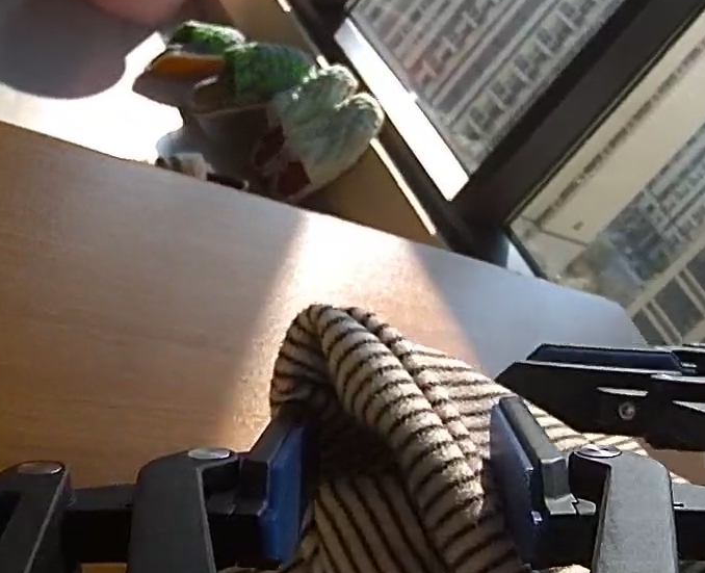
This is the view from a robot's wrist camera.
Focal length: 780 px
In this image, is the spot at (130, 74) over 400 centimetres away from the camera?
Nope.
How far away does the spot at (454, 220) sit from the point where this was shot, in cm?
127.9 centimetres.
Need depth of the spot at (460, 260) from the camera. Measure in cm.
40.2 centimetres.
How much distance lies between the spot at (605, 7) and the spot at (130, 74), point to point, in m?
0.902 metres.
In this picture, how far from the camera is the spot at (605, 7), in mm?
1201 millimetres.
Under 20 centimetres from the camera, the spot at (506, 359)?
Nope.
